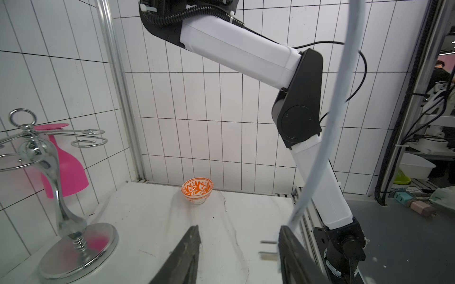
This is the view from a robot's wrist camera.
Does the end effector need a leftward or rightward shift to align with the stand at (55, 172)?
left
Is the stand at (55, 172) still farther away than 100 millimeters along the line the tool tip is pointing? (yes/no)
yes
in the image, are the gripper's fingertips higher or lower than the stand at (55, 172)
lower
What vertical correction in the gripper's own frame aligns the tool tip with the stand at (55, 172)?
down: 115 millimeters
